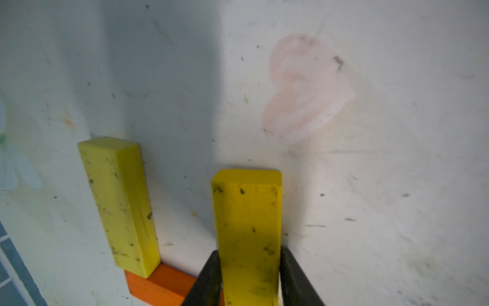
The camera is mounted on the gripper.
[request] The yellow block at x=111, y=156 left of the gripper?
A. Yes
B. No
[reply] A.
[request] What left-right and up-down translation of the end effector aligns it with the orange block at x=163, y=289, leaving depth alone?
A. 0.057 m to the right, 0.039 m up
B. 0.057 m to the left, 0.039 m down
C. 0.057 m to the right, 0.039 m down
D. 0.057 m to the left, 0.039 m up
[reply] B.
[request] Please estimate how far the yellow block at x=111, y=156 lies ahead of the gripper tips along its pointing axis.
A. 0.076 m
B. 0.016 m
C. 0.165 m
D. 0.035 m
[reply] B.
[request] In the wrist cam view, is the yellow block at x=111, y=156 up or down from where the gripper points, and by how much?
A. 0.049 m down
B. 0.049 m up
[reply] B.
